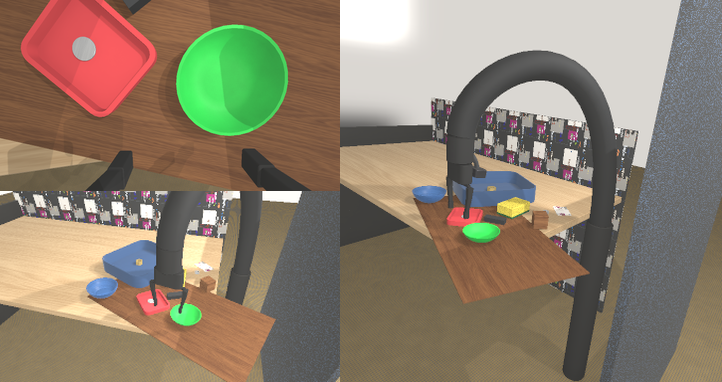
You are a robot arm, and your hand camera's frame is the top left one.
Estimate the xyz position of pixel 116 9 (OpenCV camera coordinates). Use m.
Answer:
(-0.059, -0.094, 0.162)

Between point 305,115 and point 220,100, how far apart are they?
102mm

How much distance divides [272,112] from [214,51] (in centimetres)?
8.4

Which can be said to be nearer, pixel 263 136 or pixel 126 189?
pixel 263 136

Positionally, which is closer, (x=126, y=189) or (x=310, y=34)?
(x=310, y=34)

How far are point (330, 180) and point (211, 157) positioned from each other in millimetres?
150

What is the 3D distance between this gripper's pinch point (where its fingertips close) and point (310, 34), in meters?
0.188

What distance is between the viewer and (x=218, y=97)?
0.552 feet

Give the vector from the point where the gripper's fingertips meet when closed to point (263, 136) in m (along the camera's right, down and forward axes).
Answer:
(0.100, 0.005, 0.073)

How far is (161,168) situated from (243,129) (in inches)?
4.27

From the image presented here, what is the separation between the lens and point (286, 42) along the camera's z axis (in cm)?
16.3

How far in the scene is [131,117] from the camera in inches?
7.00

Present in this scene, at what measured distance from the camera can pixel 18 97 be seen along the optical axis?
177 mm

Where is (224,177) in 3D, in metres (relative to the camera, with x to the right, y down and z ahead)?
(0.068, 0.102, 0.186)

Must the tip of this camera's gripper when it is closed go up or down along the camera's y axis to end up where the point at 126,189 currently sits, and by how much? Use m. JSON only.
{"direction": "down", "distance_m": 0.524}

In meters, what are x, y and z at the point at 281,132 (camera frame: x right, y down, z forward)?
(0.132, 0.044, 0.176)

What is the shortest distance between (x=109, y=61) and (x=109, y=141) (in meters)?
0.097

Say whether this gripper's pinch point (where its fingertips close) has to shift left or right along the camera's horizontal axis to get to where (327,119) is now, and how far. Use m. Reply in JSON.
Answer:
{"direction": "right", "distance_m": 0.171}

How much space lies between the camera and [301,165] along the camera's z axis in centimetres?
18.2

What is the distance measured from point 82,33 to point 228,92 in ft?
0.569

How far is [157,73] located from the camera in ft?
0.558

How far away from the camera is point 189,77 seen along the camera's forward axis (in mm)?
159

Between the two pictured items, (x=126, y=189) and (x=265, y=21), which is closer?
(x=265, y=21)

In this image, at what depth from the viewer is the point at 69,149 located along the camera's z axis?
0.607ft

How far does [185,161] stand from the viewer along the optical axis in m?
0.184
